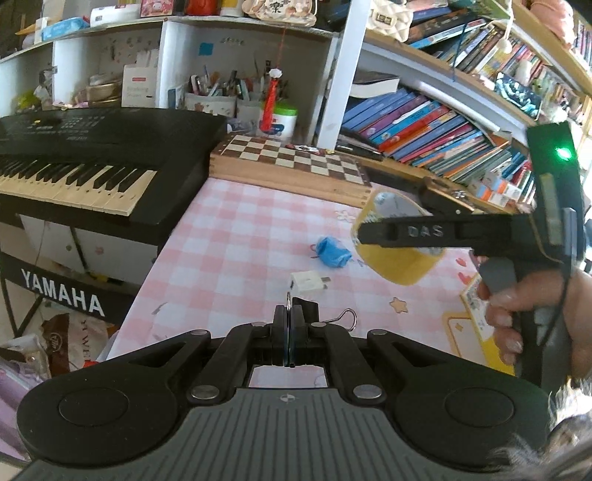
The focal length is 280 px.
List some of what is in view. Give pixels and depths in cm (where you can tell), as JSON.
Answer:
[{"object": "crumpled blue wrapper", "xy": [333, 253], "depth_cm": 34.0}, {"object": "roll", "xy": [394, 264]}, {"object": "small black binder clip", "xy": [307, 314]}, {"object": "small white plug adapter", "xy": [309, 283], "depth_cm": 28.5}]

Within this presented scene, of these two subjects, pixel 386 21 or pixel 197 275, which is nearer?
pixel 197 275

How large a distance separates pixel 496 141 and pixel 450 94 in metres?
0.19

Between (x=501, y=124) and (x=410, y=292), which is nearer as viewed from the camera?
(x=410, y=292)

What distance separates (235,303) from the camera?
277mm

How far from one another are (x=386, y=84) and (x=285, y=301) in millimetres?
518

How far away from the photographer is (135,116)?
0.50 metres

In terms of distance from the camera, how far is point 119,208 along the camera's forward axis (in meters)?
0.34

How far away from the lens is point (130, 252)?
2.897 ft

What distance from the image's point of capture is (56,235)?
80.3cm

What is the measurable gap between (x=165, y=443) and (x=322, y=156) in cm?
54.2

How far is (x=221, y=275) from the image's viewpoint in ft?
0.99

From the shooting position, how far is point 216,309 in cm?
26.6

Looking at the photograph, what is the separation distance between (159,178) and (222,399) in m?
0.40

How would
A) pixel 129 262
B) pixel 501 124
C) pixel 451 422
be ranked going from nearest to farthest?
pixel 451 422 < pixel 501 124 < pixel 129 262

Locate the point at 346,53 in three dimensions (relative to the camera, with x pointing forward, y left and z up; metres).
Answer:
(0.435, -0.117, 0.375)

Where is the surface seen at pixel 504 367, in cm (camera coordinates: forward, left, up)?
(23.1, -26.4, -14.6)

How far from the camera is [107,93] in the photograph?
597 mm
